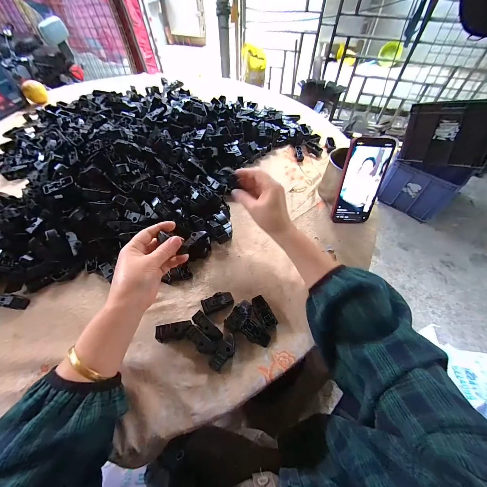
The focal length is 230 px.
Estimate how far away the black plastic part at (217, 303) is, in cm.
35.6
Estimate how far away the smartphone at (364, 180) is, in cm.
42.8
